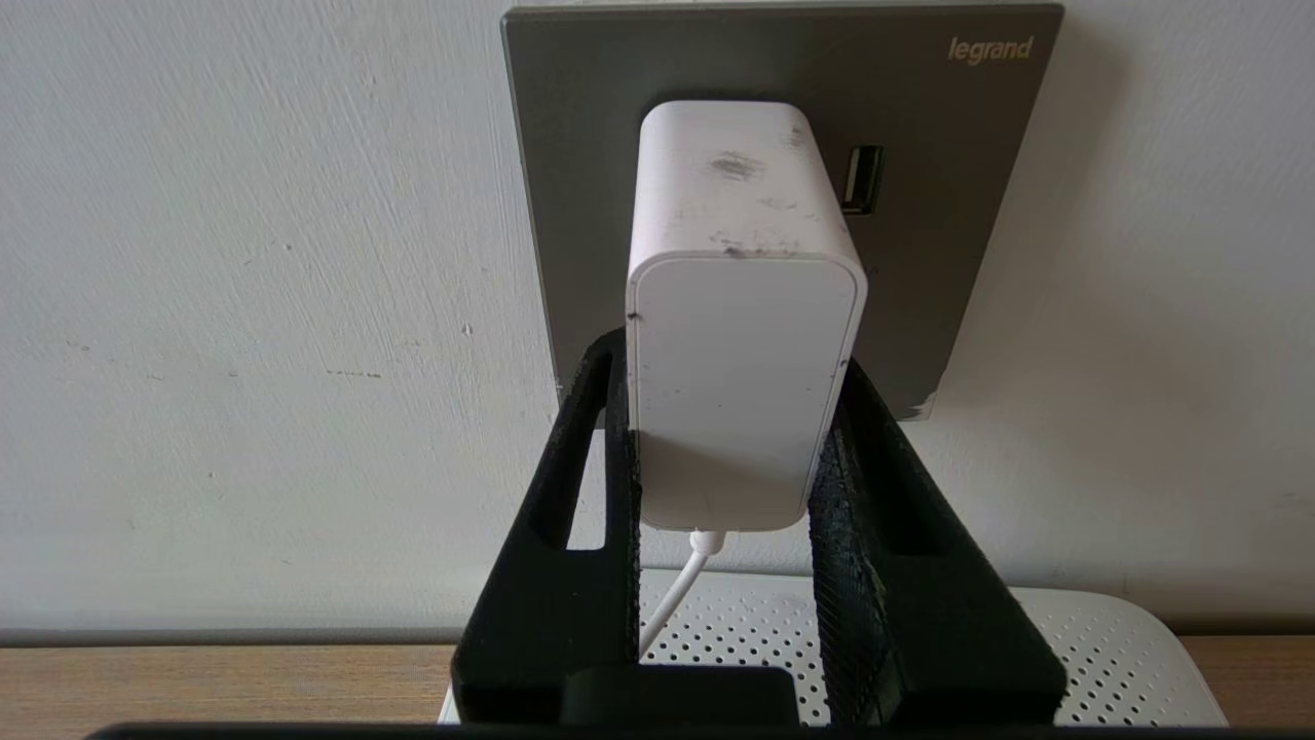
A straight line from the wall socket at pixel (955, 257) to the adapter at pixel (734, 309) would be 76 mm long.
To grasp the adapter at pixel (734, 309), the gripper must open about 31 mm.
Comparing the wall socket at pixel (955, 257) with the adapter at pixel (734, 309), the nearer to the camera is the adapter.
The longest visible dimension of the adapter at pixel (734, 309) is 74 mm.
